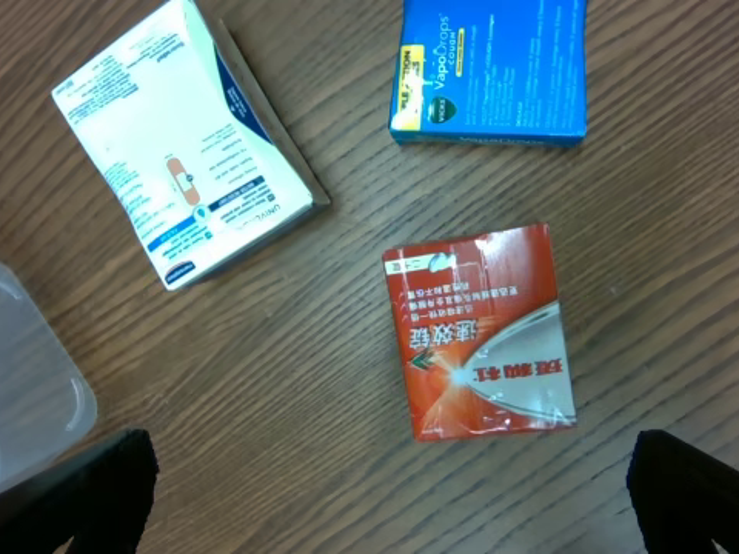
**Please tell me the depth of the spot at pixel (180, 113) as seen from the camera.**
223 mm

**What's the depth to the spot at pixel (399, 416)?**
252 mm

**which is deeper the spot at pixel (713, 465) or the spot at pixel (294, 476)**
the spot at pixel (294, 476)

